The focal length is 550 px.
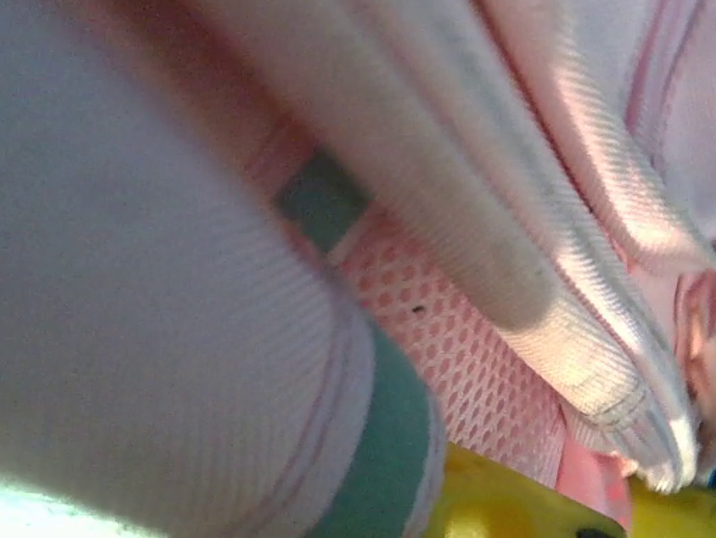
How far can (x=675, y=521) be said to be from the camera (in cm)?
17.4

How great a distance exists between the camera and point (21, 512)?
0.387 ft

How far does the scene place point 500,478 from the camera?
0.239 feet

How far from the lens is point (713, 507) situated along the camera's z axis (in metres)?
0.17

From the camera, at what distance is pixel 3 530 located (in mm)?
116

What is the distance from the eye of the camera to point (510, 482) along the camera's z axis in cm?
7.2
